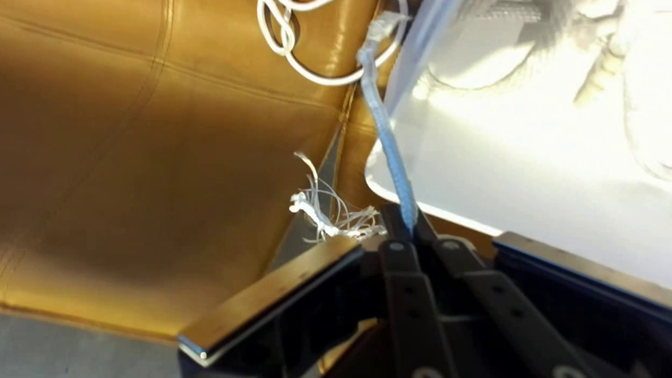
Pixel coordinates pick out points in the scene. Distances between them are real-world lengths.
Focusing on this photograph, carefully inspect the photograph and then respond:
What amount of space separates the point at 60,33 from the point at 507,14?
0.444m

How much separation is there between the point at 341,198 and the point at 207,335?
303mm

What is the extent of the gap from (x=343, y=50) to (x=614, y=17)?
0.237 meters

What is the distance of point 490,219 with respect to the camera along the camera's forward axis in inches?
12.74

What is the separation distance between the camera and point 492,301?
9.3 centimetres

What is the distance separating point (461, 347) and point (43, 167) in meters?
0.379

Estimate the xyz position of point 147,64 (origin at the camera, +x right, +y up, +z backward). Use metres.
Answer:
(-0.202, 0.133, -0.421)

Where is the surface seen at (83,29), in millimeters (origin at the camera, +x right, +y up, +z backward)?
(-264, 166, -411)

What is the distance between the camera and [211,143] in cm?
38.2

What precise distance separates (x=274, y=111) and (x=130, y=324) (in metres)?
0.238

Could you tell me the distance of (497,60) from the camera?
37.6cm

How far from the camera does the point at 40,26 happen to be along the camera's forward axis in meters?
0.407

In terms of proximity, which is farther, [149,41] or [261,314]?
[149,41]

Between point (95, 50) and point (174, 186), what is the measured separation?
0.645ft

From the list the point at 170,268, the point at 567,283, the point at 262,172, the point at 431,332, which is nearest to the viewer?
the point at 431,332

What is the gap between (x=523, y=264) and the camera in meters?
0.118

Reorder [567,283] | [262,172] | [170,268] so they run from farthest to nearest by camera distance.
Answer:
1. [262,172]
2. [170,268]
3. [567,283]

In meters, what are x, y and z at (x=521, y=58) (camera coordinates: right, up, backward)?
(0.174, 0.123, -0.371)

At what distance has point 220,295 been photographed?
0.932 ft

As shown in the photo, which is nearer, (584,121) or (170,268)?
(170,268)

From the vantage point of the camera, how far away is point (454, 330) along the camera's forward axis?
9.3 centimetres

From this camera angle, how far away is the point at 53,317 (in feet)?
0.937

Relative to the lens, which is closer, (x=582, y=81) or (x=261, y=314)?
(x=261, y=314)
